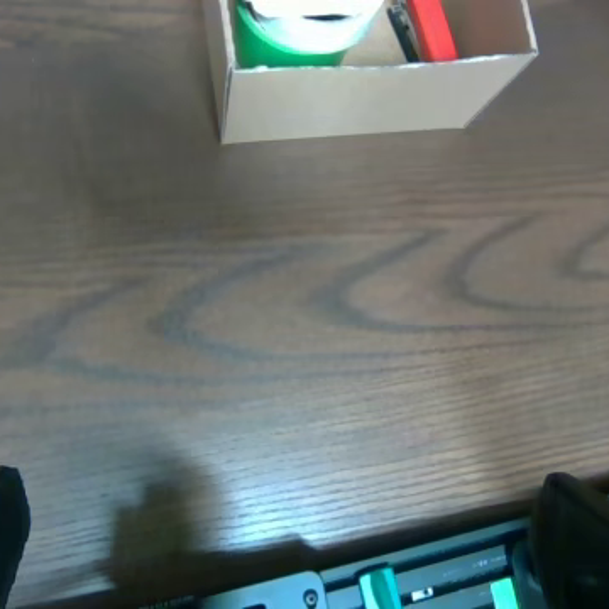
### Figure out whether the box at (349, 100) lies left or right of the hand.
right

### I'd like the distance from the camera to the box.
approximately 35.2cm

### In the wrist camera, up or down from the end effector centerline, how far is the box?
3.5cm up

